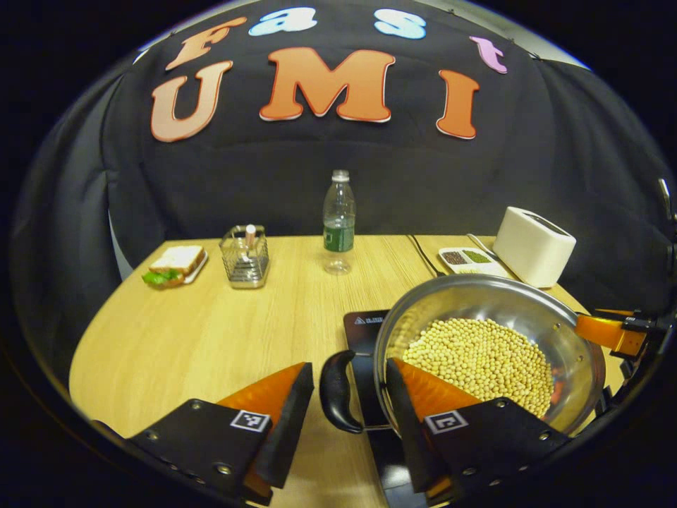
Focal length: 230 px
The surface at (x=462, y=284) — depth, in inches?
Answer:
9.5
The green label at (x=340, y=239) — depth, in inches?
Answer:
17.3
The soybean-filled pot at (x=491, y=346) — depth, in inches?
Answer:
7.8
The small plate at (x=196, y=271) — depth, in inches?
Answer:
17.7
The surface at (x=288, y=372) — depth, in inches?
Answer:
4.7
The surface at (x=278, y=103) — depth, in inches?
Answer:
19.0
